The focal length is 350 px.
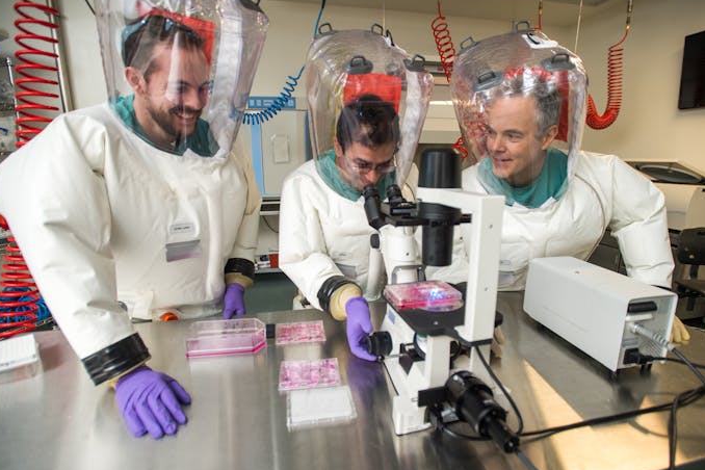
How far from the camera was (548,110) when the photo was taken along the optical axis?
3.60 ft

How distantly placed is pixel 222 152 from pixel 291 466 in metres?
0.81

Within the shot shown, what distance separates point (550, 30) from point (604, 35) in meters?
0.51

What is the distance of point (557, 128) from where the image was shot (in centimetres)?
113

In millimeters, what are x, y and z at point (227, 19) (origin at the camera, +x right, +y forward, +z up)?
(-322, 921, 556)

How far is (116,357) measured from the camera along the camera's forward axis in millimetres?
676

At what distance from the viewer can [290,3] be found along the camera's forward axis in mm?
2895

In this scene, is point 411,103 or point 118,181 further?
point 411,103

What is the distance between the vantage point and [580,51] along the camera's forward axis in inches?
130

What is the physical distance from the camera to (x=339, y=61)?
1078 millimetres

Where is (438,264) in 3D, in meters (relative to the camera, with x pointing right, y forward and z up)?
(0.13, 0.55, -0.05)

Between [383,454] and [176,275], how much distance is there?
0.76 metres

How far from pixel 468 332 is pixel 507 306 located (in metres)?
0.65

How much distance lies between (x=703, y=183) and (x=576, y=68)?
185cm

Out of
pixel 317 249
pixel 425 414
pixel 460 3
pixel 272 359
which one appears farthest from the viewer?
pixel 460 3

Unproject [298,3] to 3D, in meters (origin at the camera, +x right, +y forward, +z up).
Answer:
(-0.43, 2.91, 1.89)

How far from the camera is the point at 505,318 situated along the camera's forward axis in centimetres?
99

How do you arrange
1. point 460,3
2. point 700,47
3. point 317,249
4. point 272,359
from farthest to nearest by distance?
point 460,3, point 700,47, point 317,249, point 272,359

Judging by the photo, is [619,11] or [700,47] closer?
[700,47]

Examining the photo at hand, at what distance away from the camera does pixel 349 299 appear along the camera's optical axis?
2.95 ft

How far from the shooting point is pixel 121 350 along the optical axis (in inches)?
27.0

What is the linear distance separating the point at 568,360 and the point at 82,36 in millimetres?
3501

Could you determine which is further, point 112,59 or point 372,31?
point 372,31
